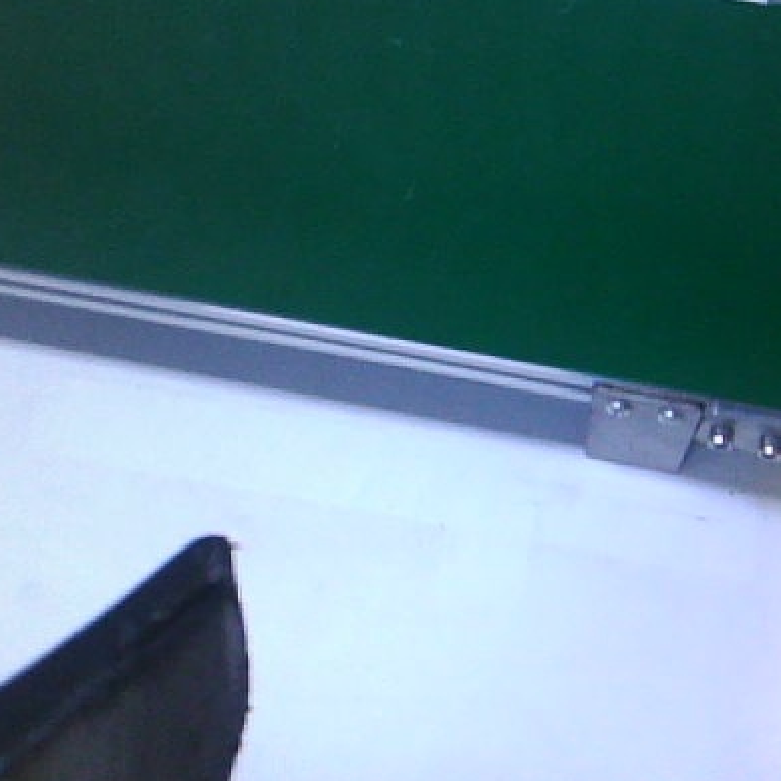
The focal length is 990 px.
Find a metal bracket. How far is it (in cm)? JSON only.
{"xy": [645, 429], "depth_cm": 31.3}
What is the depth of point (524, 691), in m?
0.322
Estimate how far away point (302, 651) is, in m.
0.328
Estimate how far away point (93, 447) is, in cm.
35.7
